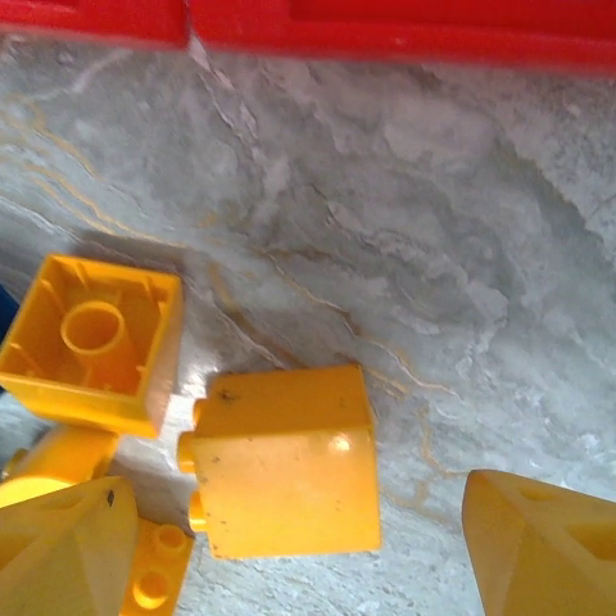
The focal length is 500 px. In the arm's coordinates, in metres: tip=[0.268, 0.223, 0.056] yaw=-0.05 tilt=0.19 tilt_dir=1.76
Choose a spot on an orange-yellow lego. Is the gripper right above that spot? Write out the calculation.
Orange-yellow lego: at (282, 457)
Where the gripper would land: (302, 464)
Error right in the picture ≈ -0.004 m
Error up in the picture ≈ 0.002 m
Picture right, in the arm's axes = (cos(yaw), sin(yaw)) = (cos(-0.05), sin(-0.05)) = (0.999, -0.050)
Picture up, in the arm's axes = (-sin(yaw), cos(yaw)) = (0.050, 0.999)
Move = error right × picture right + error up × picture up = -0.004 × (0.999, -0.050) + 0.002 × (0.050, 0.999) = (-0.004, 0.002) m
Goal = tip + move = (0.268, 0.223) + (-0.004, 0.002) = (0.264, 0.225) m
Distance to move = √((-0.004)² + 0.002²) = 0.004 m
Lined up (within 0.02 m)? 0.004 < 0.02, so yes
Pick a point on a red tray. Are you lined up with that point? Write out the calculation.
Red tray: at (433, 32)
Where the gripper would land: (302, 464)
Error right in the picture ≈ 0.022 m
Error up in the picture ≈ 0.079 m
Picture right, in the arm's axes = (cos(yaw), sin(yaw)) = (cos(-0.05), sin(-0.05)) = (0.999, -0.050)
Picture up, in the arm's axes = (-sin(yaw), cos(yaw)) = (0.050, 0.999)
Move = error right × picture right + error up × picture up = 0.022 × (0.999, -0.050) + 0.079 × (0.050, 0.999) = (0.026, 0.078) m
Goal = tip + move = (0.268, 0.223) + (0.026, 0.078) = (0.294, 0.301) m
Distance to move = √(0.026² + 0.078²) = 0.082 m
Lined up (within 0.02 m)? 0.082 ≥ 0.02, so no
